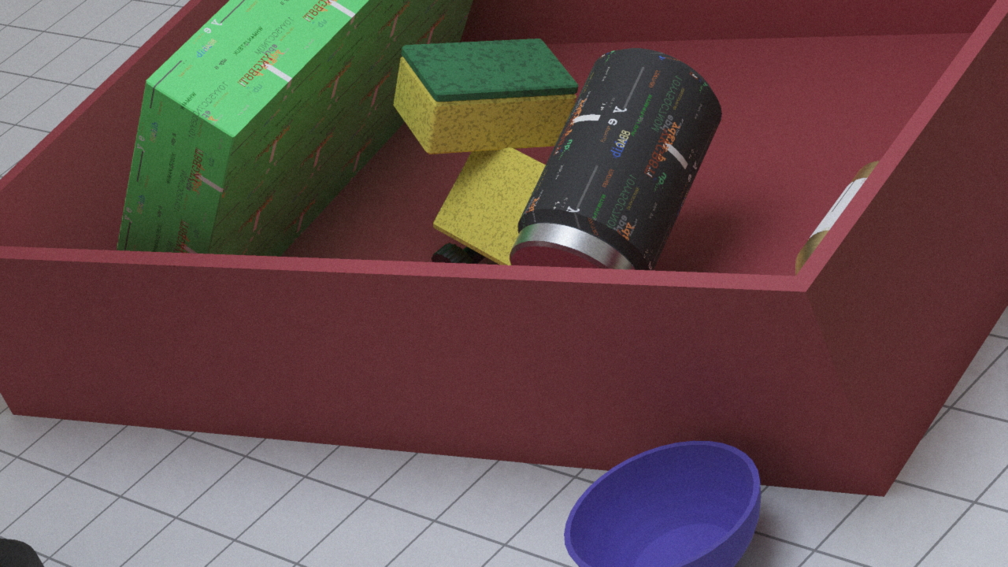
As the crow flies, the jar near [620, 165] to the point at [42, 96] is 0.7 m.
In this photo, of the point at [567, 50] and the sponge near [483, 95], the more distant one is the point at [567, 50].
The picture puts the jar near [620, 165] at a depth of 1.4 m.
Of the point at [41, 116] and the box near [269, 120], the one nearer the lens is the box near [269, 120].
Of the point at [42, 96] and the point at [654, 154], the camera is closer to the point at [654, 154].
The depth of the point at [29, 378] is 1.6 m.
